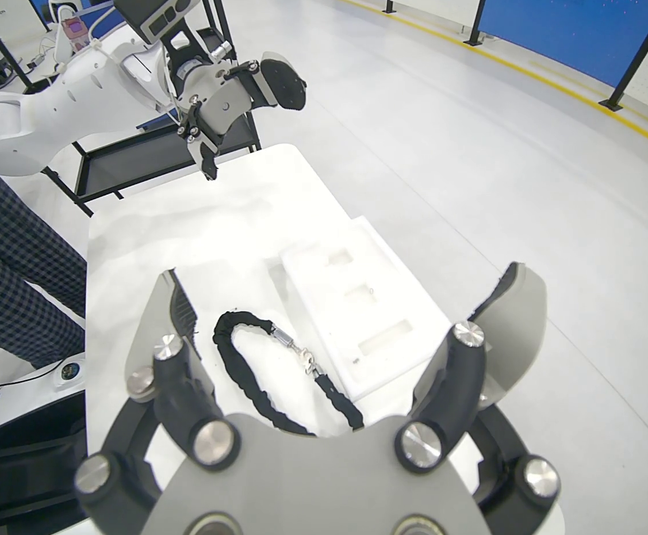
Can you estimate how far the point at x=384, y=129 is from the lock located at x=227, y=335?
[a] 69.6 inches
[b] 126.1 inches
[a]
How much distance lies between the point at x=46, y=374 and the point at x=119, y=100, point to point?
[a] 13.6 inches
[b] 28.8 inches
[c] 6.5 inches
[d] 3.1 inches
[b]
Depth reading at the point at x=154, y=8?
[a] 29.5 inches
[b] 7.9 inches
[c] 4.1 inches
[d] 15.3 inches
[b]
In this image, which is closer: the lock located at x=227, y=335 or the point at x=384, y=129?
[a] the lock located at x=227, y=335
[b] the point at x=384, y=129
[a]
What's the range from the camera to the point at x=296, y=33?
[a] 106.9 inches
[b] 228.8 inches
[a]
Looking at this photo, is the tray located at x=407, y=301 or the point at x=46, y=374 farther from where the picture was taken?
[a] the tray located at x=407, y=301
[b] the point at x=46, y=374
[b]
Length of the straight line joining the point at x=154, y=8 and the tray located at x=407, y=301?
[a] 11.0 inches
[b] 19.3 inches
[b]
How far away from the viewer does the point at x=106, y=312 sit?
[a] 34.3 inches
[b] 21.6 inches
[b]
